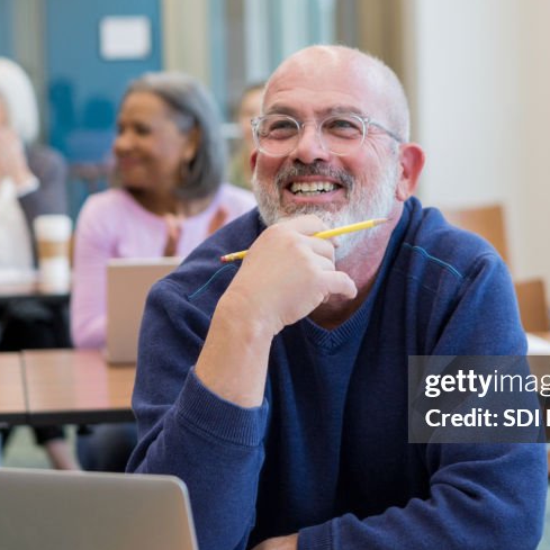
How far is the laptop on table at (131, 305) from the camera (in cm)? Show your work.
Edge pixels: (131, 260), (131, 364)
Actual span ≈ 22.5 cm
Span in pixels = 364 - 260 = 104 px
Focal length ≈ 1400 px
Distance = focal length × actual span / span in pixels = 1400 × 22.5 / 104 = 302.9 cm
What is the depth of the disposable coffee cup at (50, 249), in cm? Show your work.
Edge pixels: (52, 214), (52, 293)
Actual span ≈ 26.5 cm
Span in pixels = 293 - 214 = 79 px
Distance = focal length × actual span / span in pixels = 1400 × 26.5 / 79 = 469.6 cm
